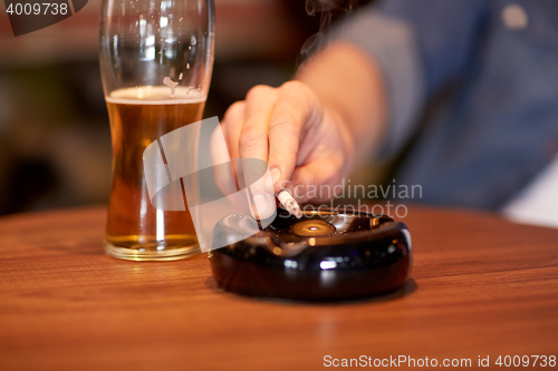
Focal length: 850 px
<question>Could you estimate how far the dark brown ashtray at 314,256 is from the camera, in inches? Answer in a sentence.</question>
<answer>It's about 17.1 in away.</answer>
<question>Need depth of the beer foam head from the camera. In inches, please. Tell me briefly.</question>
<answer>Looks like 20.4 in.</answer>
<question>Is the surface at 121,204 set back farther from the camera than the surface at 56,304? (yes/no)</question>
<answer>yes</answer>
